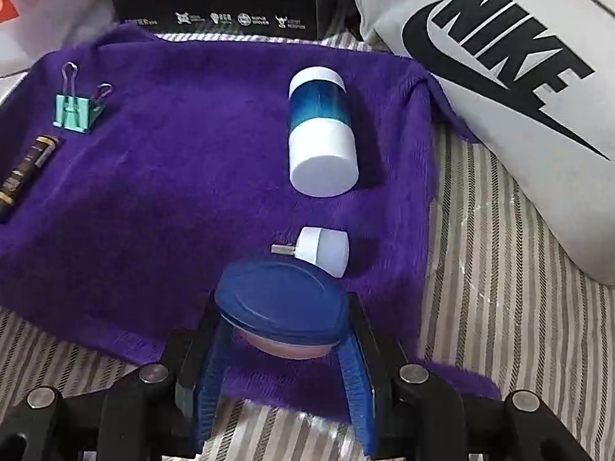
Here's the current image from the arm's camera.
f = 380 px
How wide is the bottle from the gripper's point of view? Give it in centimeters. Tell me briefly. Looks like 3.4 centimetres.
Please compare the round blue-lidded jar and the bottle and say which is nearer to the camera. Tell me briefly. The round blue-lidded jar is closer to the camera.
Distance of the round blue-lidded jar seen at (280, 305) relative to the bottle seen at (322, 138)? Give it in centimeters. Tell me briefly. They're about 10.9 centimetres apart.
How far does the white plug lie from the point of view of this shot? Give it in centimeters. Tell me briefly. Its depth is about 16.7 centimetres.
